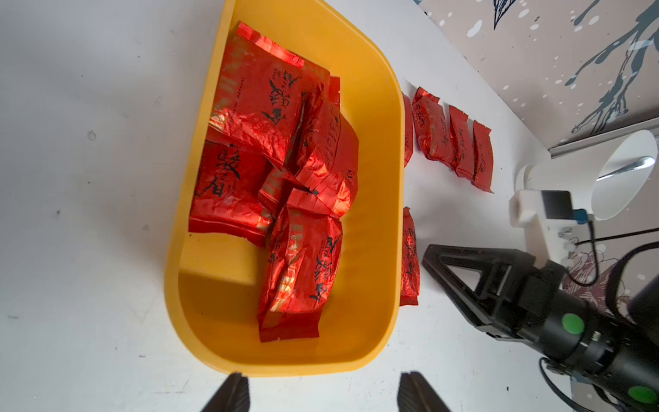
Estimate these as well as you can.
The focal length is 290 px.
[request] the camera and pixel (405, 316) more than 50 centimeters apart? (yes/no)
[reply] No.
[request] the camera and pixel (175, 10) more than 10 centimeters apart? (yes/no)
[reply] Yes.
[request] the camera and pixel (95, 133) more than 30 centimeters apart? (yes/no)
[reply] No.
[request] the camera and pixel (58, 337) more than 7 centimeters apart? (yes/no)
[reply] Yes.
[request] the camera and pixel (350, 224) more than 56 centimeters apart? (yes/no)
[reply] No.
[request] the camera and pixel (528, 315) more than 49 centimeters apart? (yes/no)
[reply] No.
